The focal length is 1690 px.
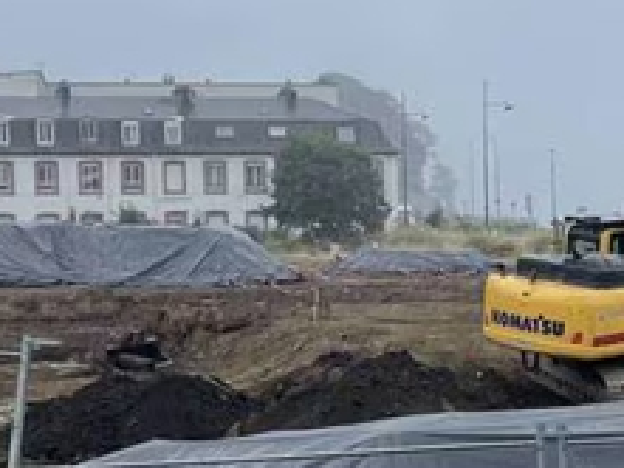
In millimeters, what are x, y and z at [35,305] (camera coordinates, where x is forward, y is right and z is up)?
(34359, -5309, -1423)

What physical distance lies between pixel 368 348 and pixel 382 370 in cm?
518

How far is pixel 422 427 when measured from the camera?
902 cm

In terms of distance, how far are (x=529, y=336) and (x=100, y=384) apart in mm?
4453

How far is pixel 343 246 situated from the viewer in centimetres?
7597

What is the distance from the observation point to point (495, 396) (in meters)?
17.9

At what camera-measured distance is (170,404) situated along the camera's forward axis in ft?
53.5

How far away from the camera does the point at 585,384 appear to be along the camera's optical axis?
17.9 m

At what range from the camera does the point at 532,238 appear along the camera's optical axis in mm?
71375

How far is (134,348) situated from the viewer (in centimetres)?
2268

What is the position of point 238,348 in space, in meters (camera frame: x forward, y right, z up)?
(25.09, -1.03, -1.67)

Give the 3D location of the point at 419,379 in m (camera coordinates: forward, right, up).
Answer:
(16.87, 1.07, -1.45)

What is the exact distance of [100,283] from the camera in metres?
42.7

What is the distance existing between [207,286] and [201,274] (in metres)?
2.35

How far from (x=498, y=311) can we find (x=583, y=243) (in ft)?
10.1

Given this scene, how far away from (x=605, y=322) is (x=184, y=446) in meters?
8.14

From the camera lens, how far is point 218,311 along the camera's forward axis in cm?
3118

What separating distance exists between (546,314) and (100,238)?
2903 cm
